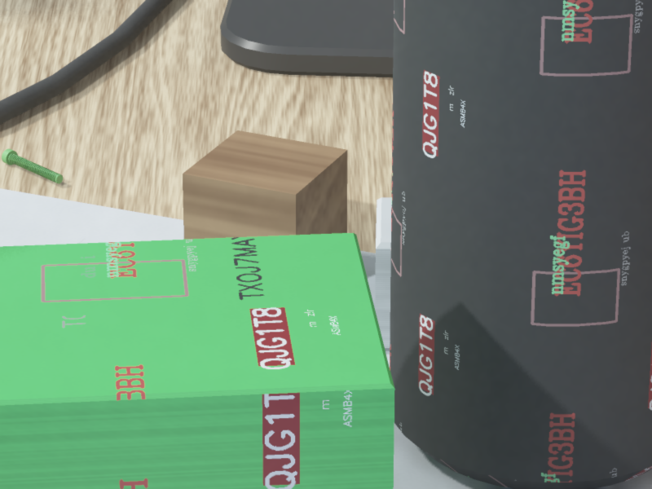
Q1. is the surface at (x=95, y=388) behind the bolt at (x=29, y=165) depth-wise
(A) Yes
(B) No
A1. (B) No

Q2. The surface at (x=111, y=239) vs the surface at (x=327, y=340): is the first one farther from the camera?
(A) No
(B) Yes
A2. (B) Yes

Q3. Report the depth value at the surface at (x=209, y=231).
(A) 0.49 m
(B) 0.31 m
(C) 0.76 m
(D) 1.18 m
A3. (C) 0.76 m

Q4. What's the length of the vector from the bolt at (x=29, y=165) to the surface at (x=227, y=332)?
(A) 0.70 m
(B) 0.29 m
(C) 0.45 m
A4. (B) 0.29 m

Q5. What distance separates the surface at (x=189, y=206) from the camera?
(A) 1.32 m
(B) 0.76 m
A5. (B) 0.76 m

